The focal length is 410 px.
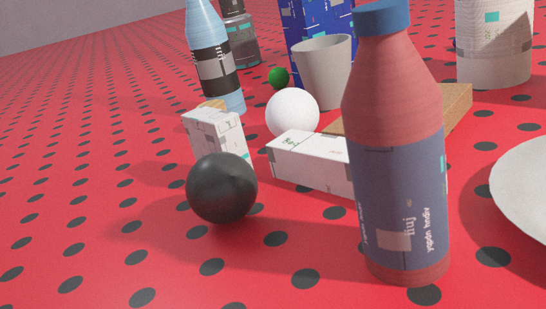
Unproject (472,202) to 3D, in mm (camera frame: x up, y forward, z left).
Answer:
(-39, 334, -162)

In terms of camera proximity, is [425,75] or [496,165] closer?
[425,75]

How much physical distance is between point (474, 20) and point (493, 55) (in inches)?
1.93

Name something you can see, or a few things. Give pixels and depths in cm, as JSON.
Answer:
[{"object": "cup", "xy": [324, 67], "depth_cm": 55.3}, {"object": "ball", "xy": [291, 111], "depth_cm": 47.6}, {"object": "can", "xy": [243, 42], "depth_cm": 89.9}]

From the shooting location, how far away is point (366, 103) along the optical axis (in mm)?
225

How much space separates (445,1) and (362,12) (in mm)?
1057

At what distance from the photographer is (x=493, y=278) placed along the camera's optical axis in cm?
26.2

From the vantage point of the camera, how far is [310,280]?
11.69 inches

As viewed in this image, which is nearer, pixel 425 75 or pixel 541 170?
pixel 425 75

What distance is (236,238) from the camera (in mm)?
362

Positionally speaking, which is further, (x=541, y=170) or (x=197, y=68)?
(x=197, y=68)

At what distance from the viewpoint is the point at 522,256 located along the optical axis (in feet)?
0.896

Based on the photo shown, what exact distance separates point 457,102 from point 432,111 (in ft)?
0.856

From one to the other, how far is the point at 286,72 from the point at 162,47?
96.2 cm

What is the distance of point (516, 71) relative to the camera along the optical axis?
51.4cm

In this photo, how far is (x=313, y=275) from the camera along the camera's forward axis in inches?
11.84

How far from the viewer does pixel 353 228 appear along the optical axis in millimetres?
338

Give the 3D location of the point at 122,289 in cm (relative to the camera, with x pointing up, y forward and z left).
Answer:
(-10.9, 33.5, 12.2)
